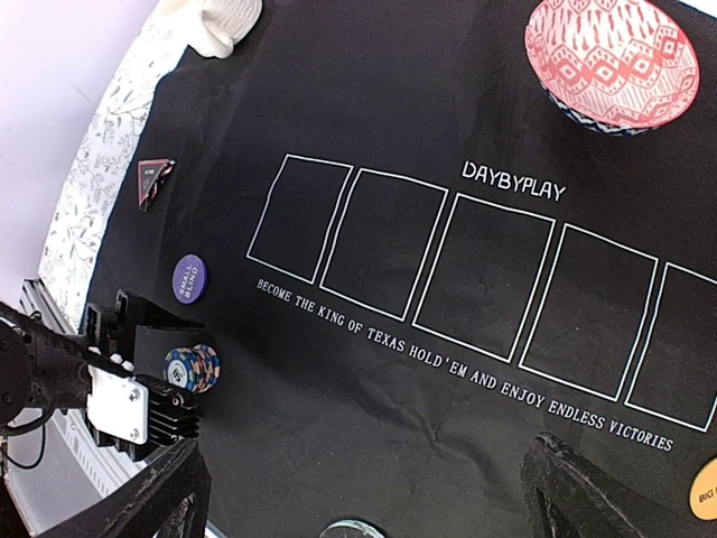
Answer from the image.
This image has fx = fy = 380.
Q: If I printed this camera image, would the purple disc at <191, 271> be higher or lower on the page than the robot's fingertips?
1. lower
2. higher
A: 2
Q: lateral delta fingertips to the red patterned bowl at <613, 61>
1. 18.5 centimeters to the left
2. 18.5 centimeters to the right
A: 2
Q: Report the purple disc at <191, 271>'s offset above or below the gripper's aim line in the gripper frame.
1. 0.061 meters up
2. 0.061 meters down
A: 2
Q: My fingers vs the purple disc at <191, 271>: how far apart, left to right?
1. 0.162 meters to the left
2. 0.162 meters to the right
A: 1
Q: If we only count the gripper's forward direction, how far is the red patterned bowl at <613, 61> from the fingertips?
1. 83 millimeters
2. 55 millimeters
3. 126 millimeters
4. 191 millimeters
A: 4
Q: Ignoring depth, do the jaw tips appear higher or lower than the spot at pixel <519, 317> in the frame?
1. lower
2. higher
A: 1
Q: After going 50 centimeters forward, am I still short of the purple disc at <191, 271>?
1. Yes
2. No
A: 2
